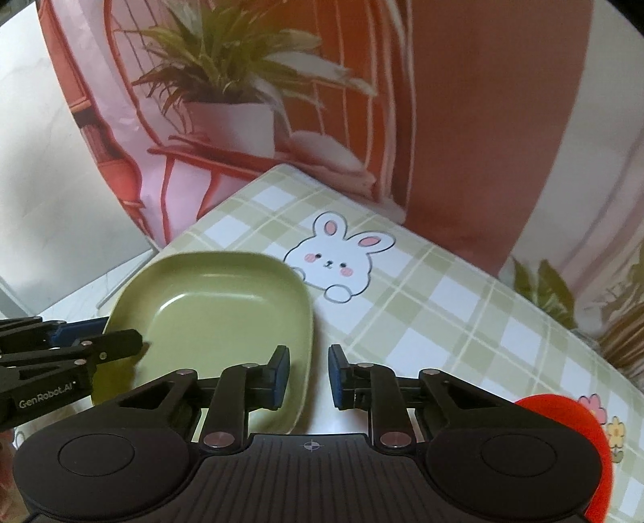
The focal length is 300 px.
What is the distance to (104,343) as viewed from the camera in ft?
0.504

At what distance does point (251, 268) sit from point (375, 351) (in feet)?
0.332

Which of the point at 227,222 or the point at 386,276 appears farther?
the point at 227,222

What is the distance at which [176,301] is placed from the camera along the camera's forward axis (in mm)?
210

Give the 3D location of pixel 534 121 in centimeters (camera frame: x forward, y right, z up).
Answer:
(13.2, 14.7, 10.4)

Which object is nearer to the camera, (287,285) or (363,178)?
(287,285)

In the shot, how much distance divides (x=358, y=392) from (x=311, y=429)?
8.7cm

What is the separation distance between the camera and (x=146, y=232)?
713 millimetres

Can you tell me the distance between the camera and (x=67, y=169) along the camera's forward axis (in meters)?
0.648

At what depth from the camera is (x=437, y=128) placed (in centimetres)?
19.2

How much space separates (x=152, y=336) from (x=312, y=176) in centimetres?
24.3

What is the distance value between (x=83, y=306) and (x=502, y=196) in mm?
1211

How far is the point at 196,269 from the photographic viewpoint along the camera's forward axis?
0.211 m

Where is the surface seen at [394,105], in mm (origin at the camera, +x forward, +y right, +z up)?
(198, 68, 137)

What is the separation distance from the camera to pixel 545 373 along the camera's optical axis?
0.557 ft

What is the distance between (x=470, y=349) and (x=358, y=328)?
0.276 feet

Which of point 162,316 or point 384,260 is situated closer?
point 162,316

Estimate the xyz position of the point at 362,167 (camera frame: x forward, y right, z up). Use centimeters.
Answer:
(28.1, 5.5, 11.5)

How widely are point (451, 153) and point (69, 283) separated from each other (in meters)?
1.268

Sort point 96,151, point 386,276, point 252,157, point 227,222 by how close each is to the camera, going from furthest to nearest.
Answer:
point 96,151, point 252,157, point 227,222, point 386,276

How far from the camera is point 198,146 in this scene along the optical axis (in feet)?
1.342

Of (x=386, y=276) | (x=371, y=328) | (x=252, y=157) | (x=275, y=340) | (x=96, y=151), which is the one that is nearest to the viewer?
(x=275, y=340)

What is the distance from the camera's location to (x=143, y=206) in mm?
605
